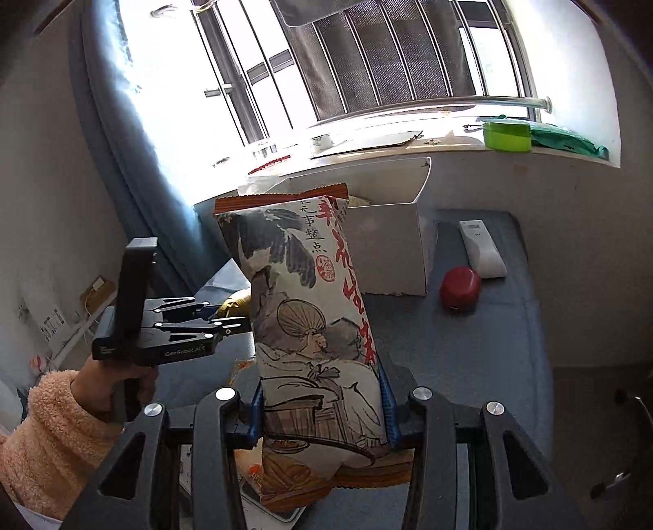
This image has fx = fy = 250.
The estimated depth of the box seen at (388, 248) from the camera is twenty-six centimetres.
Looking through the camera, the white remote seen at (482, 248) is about twenty-seven centimetres away.
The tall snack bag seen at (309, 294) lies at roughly nine centimetres from the camera.
